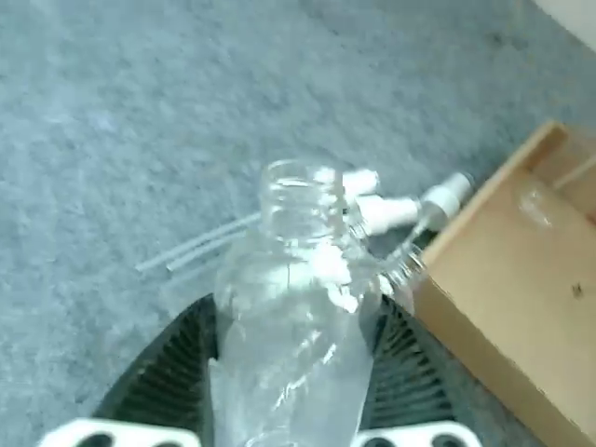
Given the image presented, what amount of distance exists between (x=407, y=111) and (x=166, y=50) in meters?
0.173

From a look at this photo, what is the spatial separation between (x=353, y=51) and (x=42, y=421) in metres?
0.297

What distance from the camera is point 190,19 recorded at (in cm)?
30.6

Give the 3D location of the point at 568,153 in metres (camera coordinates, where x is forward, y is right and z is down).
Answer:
(0.266, 0.164, -0.045)

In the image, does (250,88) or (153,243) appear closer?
(153,243)

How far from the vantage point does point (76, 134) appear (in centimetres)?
24.9

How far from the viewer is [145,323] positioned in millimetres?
208

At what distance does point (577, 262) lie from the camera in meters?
0.268

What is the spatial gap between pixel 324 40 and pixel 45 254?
23.7 cm

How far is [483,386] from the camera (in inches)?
8.74

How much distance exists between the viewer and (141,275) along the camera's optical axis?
0.219 m

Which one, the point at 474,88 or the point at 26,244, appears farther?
the point at 474,88

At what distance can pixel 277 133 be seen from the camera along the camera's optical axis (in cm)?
27.4

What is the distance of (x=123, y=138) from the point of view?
0.253 metres

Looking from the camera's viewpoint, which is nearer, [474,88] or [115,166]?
[115,166]

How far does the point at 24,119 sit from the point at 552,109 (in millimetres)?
368

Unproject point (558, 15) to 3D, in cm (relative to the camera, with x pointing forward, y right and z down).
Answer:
(38.3, 22.8, -19.1)
